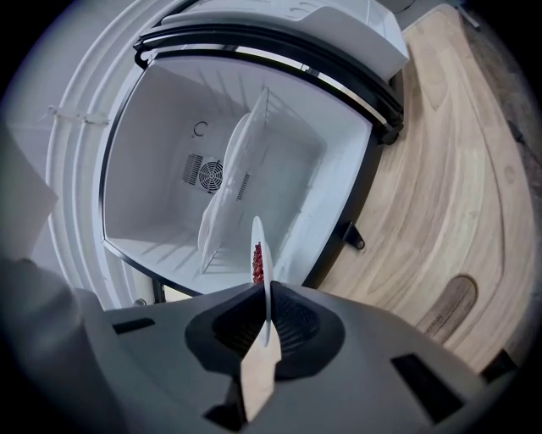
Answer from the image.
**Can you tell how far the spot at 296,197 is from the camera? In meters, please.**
0.361 meters

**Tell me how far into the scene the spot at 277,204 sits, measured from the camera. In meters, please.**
0.376 meters

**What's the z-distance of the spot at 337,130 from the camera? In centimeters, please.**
19.1 centimeters

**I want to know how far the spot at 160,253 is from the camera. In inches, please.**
8.6 inches

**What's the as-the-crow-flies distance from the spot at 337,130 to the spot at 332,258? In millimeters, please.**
238 millimeters

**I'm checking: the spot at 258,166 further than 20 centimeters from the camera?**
yes

